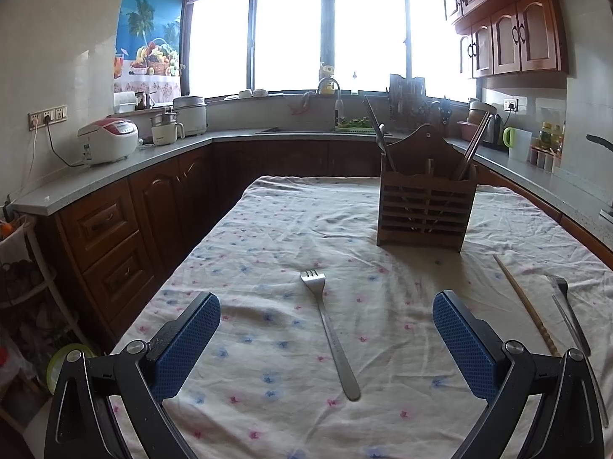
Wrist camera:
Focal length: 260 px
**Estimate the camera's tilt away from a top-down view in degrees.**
63

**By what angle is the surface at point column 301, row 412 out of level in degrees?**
0

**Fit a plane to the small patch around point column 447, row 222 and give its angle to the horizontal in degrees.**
90

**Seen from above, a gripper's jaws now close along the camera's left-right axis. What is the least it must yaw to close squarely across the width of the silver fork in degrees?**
13

